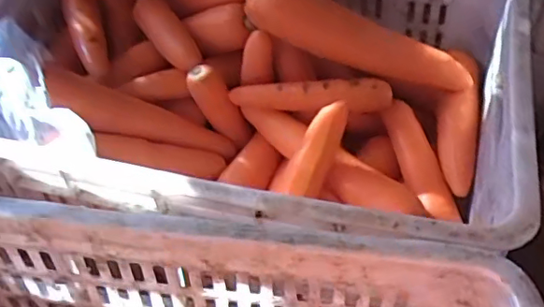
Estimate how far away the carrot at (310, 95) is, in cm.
59.7
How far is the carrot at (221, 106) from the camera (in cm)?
61.9
